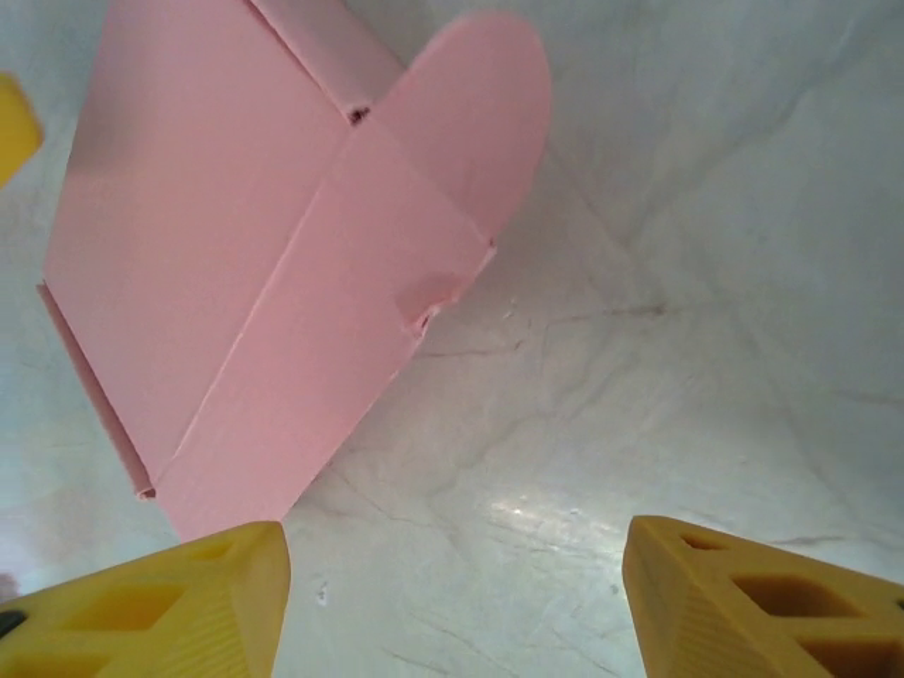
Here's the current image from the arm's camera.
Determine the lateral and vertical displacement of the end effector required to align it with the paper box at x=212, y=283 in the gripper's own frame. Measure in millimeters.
left 64 mm, up 21 mm
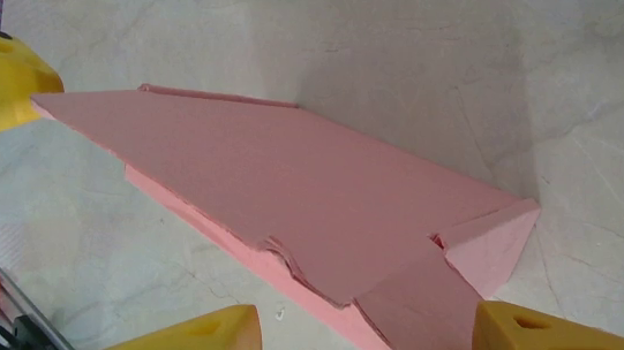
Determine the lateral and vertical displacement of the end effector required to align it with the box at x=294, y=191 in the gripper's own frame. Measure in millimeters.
left 20 mm, up 6 mm
